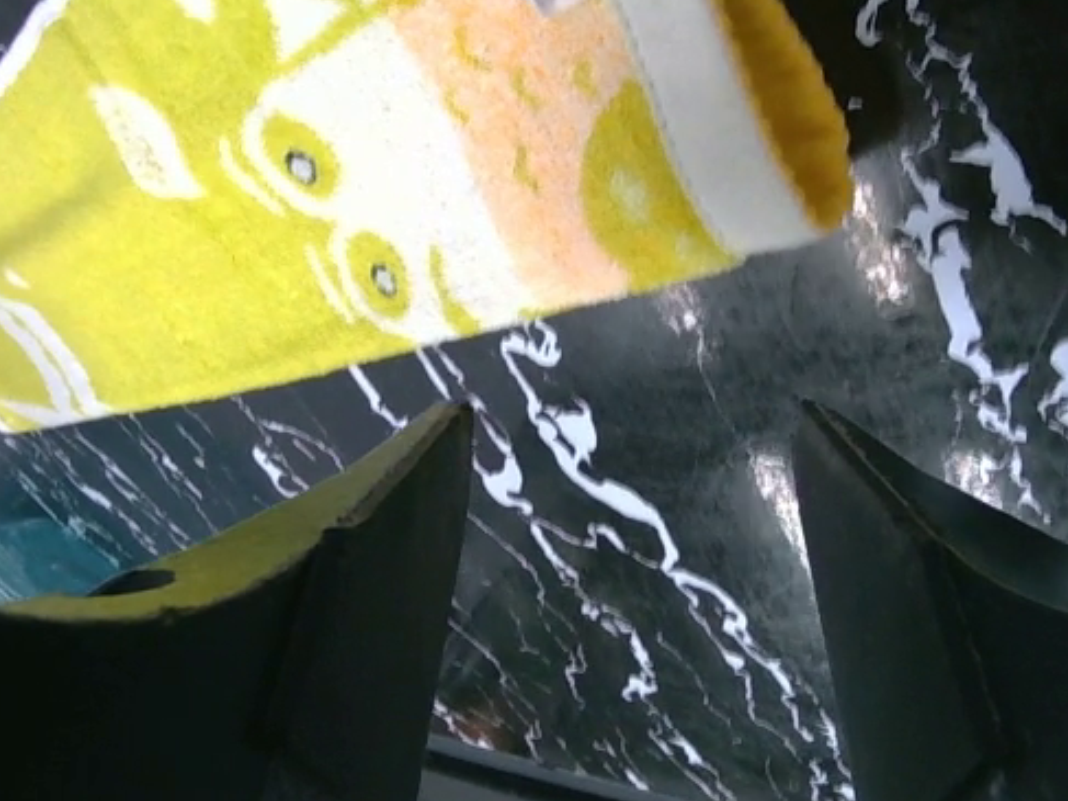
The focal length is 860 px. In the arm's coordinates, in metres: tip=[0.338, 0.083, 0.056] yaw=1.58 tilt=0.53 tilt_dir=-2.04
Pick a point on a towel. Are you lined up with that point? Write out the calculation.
Towel: at (283, 143)
Where the gripper would land: (735, 280)
Offset right in the image ≈ -0.120 m
Offset up in the image ≈ 0.009 m
Image right, in the arm's axes = (cos(yaw), sin(yaw)) = (cos(1.58), sin(1.58)) = (-0.009, 1.000)
Image up, in the arm's axes = (-sin(yaw), cos(yaw)) = (-1.000, -0.009)
Move = offset right × image right + offset up × image up = -0.120 × (-0.009, 1.000) + 0.009 × (-1.000, -0.009) = (-0.008, -0.120) m
Goal = tip + move = (0.338, 0.083) + (-0.008, -0.120) = (0.330, -0.037) m
Distance to move = √((-0.008)² + (-0.120)²) = 0.120 m
Lined up (within 0.02 m)? 0.120 ≥ 0.02, so no
